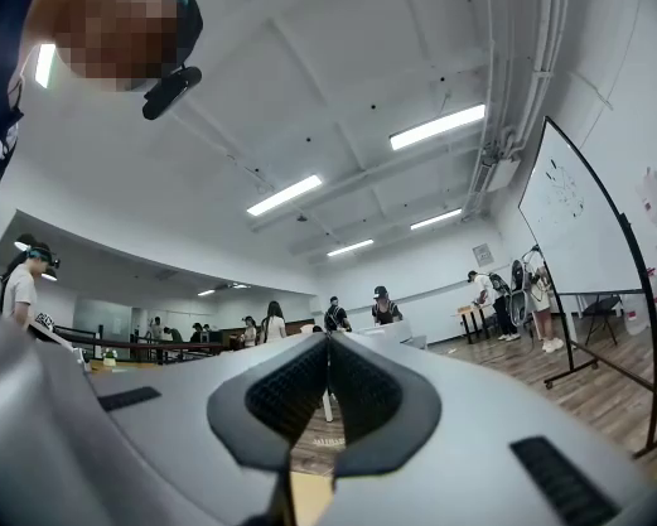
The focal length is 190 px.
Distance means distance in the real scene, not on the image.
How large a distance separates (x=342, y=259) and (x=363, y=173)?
3.835 m

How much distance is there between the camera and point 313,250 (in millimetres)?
5749

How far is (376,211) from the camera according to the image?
189.15 inches

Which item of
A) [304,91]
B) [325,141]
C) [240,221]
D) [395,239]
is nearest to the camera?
[304,91]

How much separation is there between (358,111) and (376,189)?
1.847 metres

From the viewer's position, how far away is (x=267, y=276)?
4.750 metres

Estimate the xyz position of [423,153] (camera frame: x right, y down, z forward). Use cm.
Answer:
(177.5, -200.0, 297.3)

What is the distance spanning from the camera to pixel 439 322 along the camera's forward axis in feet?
17.228

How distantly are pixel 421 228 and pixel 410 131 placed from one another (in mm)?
4215

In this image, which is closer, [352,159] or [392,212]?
[352,159]

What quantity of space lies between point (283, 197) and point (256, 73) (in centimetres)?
173.5

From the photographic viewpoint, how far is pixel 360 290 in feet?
20.999

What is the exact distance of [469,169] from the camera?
138.94 inches

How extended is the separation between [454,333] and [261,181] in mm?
6261

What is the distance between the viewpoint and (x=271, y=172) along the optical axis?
3241 millimetres

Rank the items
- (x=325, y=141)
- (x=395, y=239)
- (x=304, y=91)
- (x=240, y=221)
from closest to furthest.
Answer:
1. (x=304, y=91)
2. (x=325, y=141)
3. (x=240, y=221)
4. (x=395, y=239)

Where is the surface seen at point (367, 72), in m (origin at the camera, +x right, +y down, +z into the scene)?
(0.530, -2.493, 1.775)

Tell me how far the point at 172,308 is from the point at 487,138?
9.760 m

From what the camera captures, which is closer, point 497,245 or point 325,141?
point 325,141

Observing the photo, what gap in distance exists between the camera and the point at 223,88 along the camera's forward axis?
1720 mm

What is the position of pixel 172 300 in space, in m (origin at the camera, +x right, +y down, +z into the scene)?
(-5.462, 1.464, 5.619)

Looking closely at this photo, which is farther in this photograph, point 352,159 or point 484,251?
point 484,251

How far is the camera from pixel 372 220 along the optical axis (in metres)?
5.135
